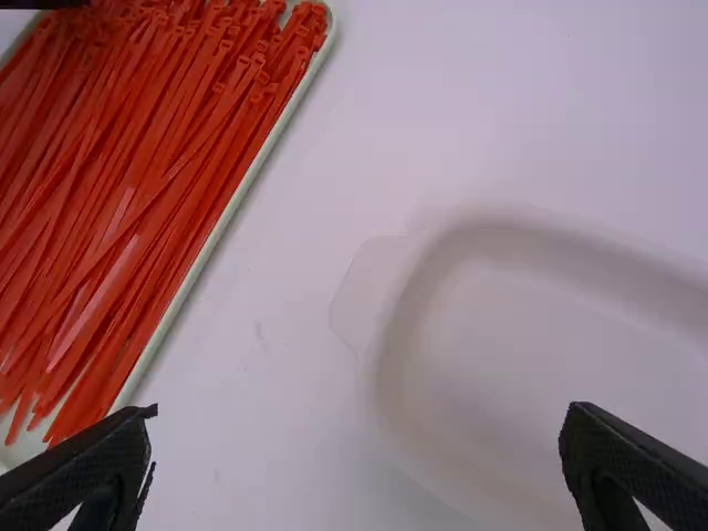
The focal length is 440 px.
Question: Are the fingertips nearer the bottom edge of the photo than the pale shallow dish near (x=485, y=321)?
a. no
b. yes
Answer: b

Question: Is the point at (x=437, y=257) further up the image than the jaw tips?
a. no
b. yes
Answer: b

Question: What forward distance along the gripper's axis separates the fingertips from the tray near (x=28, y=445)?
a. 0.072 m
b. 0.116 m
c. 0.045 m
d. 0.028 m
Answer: b

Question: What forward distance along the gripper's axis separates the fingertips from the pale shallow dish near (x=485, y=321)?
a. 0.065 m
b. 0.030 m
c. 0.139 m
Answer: c

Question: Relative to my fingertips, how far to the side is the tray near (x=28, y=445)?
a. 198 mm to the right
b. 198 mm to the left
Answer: b

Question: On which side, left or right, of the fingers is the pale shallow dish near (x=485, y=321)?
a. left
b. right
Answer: b

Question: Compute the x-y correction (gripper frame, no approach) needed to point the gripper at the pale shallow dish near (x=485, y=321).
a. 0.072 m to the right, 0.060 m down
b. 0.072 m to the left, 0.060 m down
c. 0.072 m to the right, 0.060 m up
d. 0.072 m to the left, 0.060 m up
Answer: a

